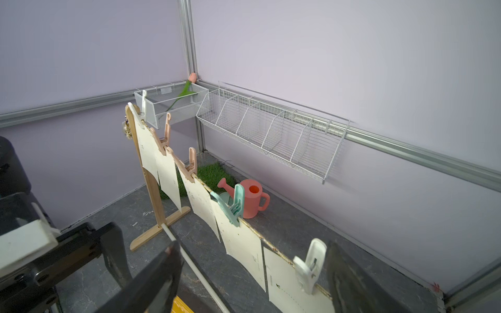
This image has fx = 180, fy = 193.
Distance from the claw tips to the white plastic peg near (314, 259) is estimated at 4 inches.
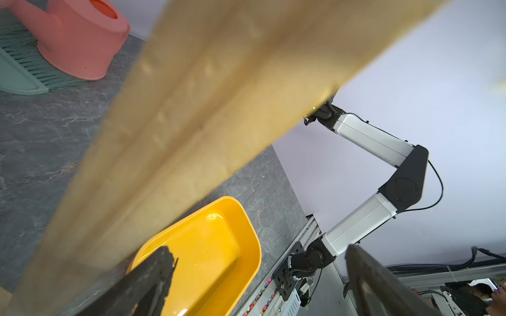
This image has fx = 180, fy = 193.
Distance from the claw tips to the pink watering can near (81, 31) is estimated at 16 inches.
